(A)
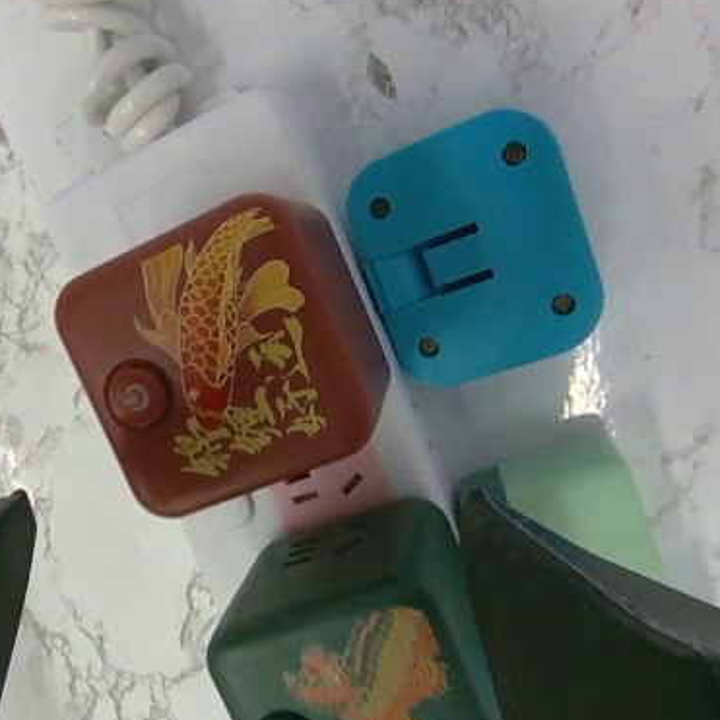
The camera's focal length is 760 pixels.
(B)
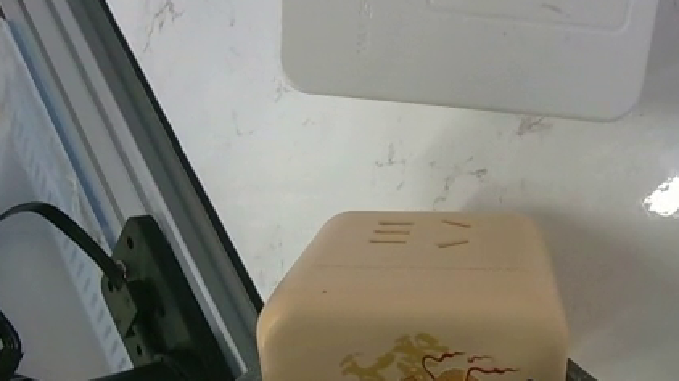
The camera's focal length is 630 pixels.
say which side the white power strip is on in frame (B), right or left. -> Right
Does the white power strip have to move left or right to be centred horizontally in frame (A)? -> Right
